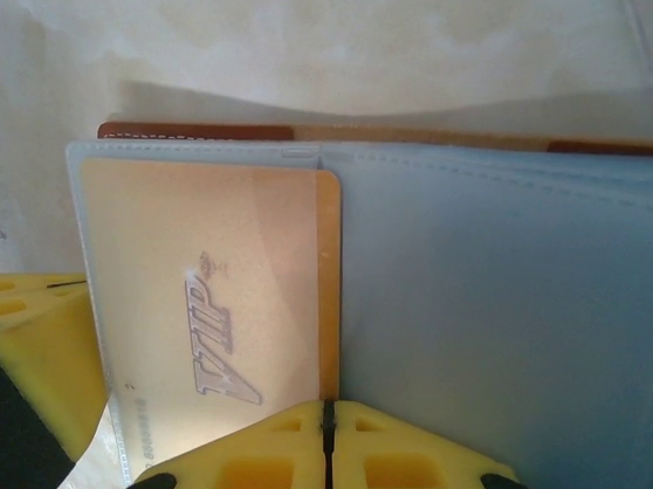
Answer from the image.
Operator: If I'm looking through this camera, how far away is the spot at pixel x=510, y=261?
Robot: 6.4 centimeters
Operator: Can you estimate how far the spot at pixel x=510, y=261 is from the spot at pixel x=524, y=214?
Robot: 0.7 centimeters
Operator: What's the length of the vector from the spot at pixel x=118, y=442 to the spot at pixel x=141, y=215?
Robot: 6.3 centimeters
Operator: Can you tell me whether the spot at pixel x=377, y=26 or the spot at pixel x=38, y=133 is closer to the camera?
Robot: the spot at pixel x=377, y=26
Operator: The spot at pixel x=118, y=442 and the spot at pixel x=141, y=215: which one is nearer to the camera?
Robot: the spot at pixel x=141, y=215
